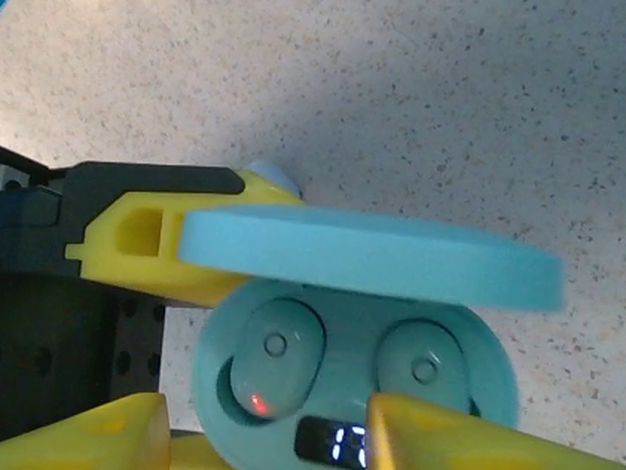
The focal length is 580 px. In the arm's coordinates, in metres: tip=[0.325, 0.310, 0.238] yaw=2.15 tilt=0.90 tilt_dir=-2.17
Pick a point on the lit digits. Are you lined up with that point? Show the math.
Lit digits: at (338, 443)
Where the gripper would land if lowered vertically: (295, 422)
Offset right in the image ~ 0.007 m
Offset up in the image ~ -0.004 m
Image right, in the arm's axes = (cos(yaw), sin(yaw)) = (cos(2.15), sin(2.15)) = (-0.547, 0.837)
Image up, in the arm's axes = (-sin(yaw), cos(yaw)) = (-0.837, -0.547)
Move = offset right * image right + offset up * image up = 0.007 * (-0.547, 0.837) + (-0.004) * (-0.837, -0.547) = (0.000, 0.008) m
New position = tip + move = (0.325, 0.310) + (0.000, 0.008) = (0.325, 0.318) m
Distance to move = sqrt(0.000**2 + 0.008**2) = 0.008 m
Lined up (within 0.02 m)? 0.008 < 0.02, so yes
